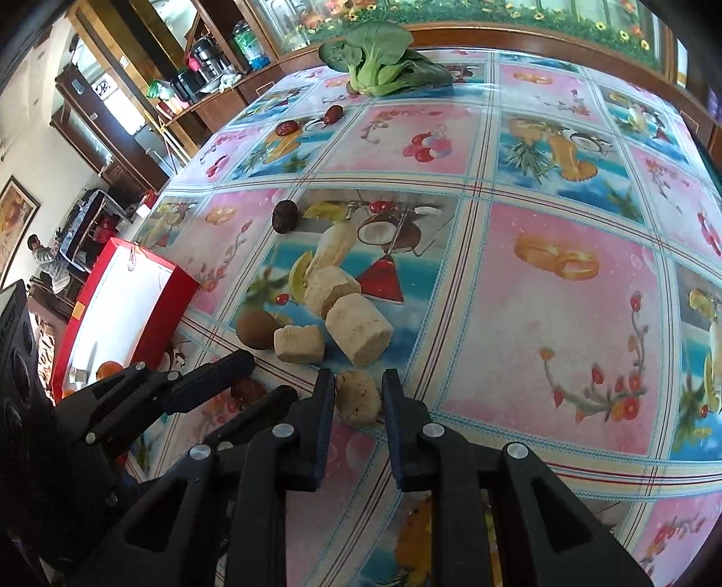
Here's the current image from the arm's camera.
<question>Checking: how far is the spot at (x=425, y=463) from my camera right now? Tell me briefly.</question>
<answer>Maybe 6.9 centimetres.</answer>
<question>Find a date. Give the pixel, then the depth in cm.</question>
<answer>(x=247, y=389), 14.5 centimetres</answer>
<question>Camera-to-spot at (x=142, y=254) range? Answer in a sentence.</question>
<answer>That's 23.7 centimetres.</answer>
